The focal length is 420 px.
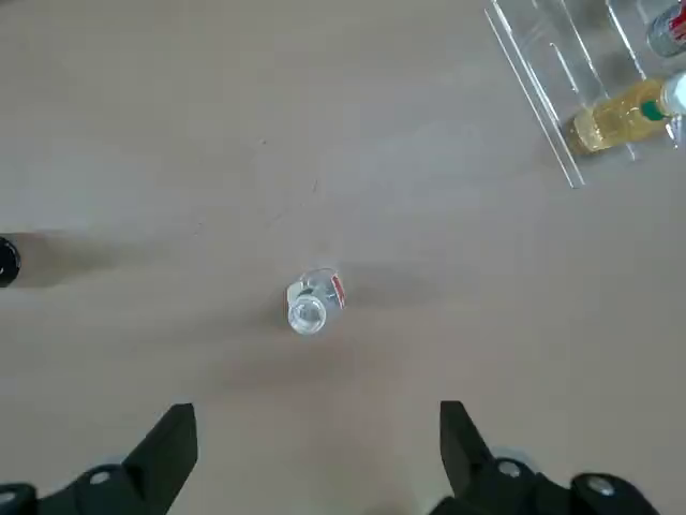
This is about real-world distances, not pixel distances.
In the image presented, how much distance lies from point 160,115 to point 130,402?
46.4cm

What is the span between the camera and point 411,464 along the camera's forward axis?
0.662 meters

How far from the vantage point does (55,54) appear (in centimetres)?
62.9

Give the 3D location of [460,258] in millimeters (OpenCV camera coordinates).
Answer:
(175, -2, 626)

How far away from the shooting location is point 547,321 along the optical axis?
62.7cm

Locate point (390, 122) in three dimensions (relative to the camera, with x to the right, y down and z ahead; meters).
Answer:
(0.068, -0.201, 0.612)

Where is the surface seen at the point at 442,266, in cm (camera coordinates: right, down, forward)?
(14.8, 1.1, 62.9)

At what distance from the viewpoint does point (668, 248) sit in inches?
23.85

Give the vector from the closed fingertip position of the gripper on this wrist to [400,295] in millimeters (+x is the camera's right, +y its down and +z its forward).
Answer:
(94, 1, 481)

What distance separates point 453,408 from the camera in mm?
128

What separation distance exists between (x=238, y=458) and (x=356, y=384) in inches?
9.18

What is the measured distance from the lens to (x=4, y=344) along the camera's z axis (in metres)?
0.681

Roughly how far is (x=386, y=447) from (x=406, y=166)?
0.442 metres

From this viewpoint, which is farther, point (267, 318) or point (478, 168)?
point (267, 318)

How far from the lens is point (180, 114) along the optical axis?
628 mm

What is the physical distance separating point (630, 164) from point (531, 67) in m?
0.203

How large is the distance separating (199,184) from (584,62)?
23.27 inches

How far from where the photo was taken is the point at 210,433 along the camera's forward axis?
0.675m

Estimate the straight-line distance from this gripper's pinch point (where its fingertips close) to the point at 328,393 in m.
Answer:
0.527

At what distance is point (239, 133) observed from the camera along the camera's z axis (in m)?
0.626

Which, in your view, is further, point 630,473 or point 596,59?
point 630,473

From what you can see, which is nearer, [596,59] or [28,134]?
[596,59]

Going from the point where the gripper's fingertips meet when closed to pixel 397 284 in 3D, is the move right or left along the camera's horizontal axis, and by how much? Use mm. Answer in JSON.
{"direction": "right", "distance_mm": 89}

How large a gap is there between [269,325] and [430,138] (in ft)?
1.230

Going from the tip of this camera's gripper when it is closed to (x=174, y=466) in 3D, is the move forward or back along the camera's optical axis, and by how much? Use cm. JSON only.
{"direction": "back", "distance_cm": 3.4}
